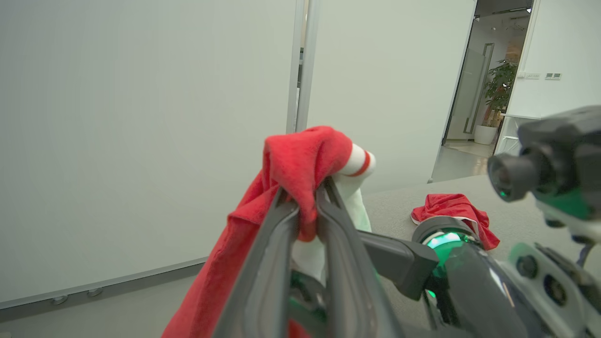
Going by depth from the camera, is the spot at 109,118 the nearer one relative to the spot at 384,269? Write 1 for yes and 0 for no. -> 0
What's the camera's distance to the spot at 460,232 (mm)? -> 148
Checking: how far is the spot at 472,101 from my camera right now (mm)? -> 4316
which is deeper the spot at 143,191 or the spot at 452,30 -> spot at 452,30
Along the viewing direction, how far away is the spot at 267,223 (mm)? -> 72
